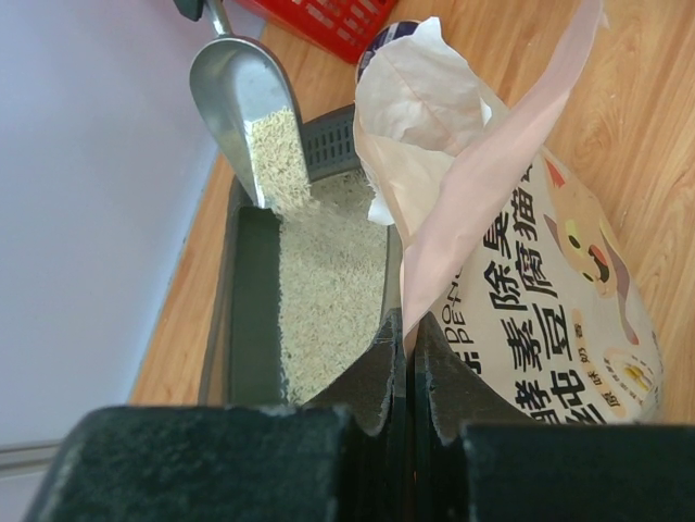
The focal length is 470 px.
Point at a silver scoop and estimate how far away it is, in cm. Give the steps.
Position in the image: (239, 81)
Edge pixels: (202, 118), (283, 72)
Size in the image = √((283 - 202)² + (118 - 72)²) = 93 px
Actual size ≈ 7.7 cm
Distance from the camera = focal length × actual size / size in the image = 470 × 7.7 / 93 = 38.9 cm
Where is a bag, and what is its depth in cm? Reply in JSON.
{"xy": [514, 269], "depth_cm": 19.9}
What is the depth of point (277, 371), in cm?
54.2
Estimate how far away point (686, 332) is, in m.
0.344
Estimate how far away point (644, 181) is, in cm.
38.0
